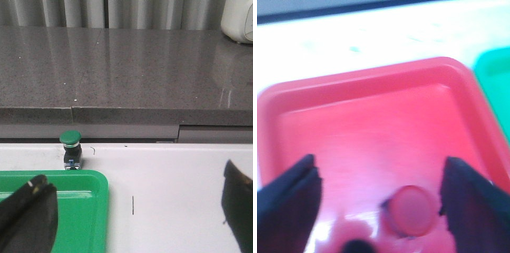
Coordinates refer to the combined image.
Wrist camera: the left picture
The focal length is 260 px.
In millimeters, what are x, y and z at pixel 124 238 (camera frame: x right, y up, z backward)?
(-3, -167, -394)

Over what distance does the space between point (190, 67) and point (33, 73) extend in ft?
1.360

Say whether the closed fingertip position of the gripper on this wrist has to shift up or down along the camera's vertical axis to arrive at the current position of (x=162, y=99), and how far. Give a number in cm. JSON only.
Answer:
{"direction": "up", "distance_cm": 8.8}

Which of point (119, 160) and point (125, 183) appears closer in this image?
point (125, 183)

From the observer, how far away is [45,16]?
1050mm

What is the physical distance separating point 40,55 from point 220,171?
580mm

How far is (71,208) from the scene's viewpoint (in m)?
0.434

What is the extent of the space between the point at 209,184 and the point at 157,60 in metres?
0.410

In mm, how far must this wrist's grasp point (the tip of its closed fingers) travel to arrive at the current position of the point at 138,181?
376

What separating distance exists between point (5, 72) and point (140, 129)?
14.72 inches

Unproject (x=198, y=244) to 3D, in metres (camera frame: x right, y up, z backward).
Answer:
(0.105, -0.173, -0.386)

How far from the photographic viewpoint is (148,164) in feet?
1.717

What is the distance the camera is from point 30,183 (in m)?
0.104

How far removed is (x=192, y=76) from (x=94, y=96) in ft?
0.864

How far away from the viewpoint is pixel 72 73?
662 mm

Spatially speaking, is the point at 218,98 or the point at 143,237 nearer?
the point at 143,237

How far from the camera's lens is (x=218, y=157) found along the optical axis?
21.37 inches

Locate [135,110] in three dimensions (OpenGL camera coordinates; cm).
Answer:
(1.8, 3.2, -52.8)

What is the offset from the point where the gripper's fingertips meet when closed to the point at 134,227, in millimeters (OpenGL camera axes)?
(7, -127, -292)

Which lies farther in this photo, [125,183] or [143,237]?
[125,183]

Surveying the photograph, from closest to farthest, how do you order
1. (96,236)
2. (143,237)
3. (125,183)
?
(96,236)
(143,237)
(125,183)

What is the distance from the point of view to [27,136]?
580mm

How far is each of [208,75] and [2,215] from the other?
0.657m

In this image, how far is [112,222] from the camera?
0.416 m

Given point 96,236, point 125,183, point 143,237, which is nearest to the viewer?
point 96,236

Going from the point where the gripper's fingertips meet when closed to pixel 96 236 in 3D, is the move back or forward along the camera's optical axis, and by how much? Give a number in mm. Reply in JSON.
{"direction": "forward", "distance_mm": 250}

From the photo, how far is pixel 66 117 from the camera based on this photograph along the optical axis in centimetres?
53.3
